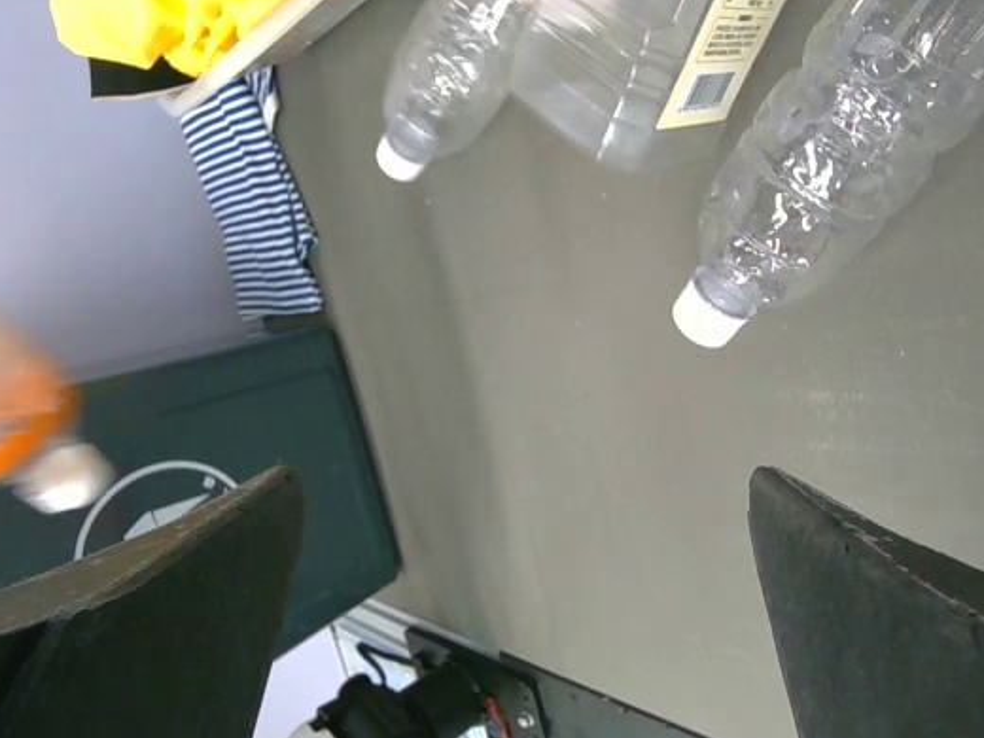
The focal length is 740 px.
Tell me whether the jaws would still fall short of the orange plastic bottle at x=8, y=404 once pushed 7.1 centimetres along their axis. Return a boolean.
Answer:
true
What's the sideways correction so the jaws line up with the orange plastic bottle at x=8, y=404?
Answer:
left 235 millimetres
